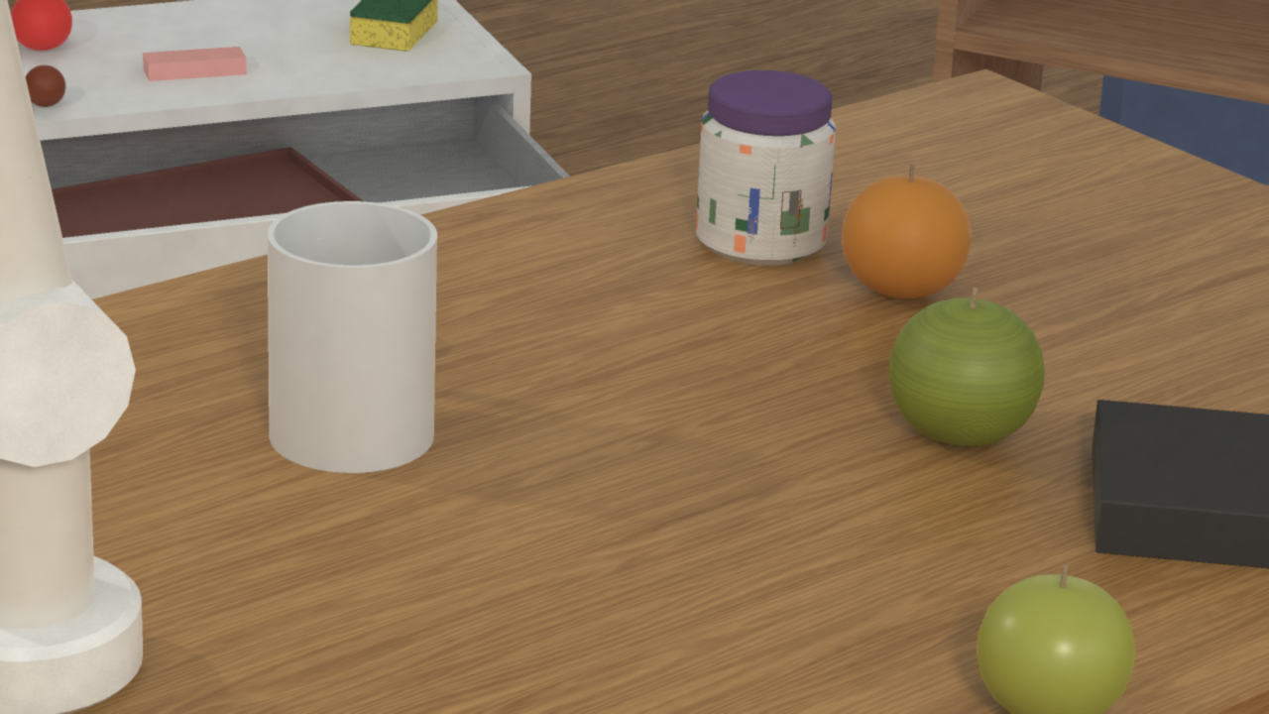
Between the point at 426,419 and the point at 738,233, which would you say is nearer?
the point at 426,419

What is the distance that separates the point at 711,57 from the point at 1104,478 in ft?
10.188

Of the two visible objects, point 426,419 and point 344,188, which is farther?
point 344,188

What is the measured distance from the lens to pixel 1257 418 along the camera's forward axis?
1.579 metres

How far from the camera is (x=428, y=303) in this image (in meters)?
1.537

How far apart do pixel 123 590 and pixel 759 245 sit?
542mm

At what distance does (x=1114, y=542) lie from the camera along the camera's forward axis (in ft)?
4.920

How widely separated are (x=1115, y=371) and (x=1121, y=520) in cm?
21.0

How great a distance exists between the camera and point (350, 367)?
1.522 metres

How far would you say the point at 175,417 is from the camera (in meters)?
1.593

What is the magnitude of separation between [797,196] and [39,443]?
2.011 ft

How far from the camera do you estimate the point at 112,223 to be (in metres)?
2.950

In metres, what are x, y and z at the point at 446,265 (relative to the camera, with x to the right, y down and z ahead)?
(-0.106, -0.052, 1.782)

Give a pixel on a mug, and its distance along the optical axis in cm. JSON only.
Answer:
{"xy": [351, 335], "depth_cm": 151.5}

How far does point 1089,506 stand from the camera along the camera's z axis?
154.7 cm

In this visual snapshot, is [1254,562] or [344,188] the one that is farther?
[344,188]

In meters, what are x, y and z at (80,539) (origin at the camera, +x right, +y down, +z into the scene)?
(-0.234, 0.077, 1.330)

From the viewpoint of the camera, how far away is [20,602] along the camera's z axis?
132.5cm
